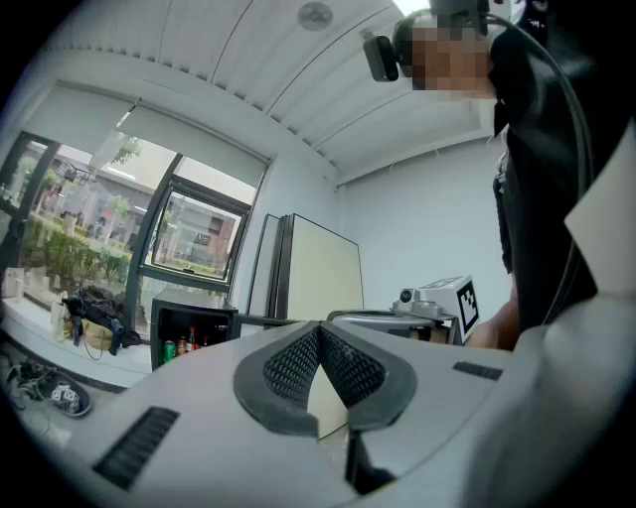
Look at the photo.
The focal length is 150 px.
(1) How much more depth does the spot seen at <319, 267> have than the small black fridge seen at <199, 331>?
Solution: 53 centimetres
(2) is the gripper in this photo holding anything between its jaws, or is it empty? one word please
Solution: empty
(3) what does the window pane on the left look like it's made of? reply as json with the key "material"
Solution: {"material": "glass"}
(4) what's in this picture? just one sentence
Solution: a fisheye view past a gripper with dark textured fingers into a white room, with big windows on the left, a small black fridge-like box holding drinks, a pale board against the wall, and a person in dark clothes wearing a headset on the right.
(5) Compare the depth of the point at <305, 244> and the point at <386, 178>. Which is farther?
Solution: the point at <386, 178>
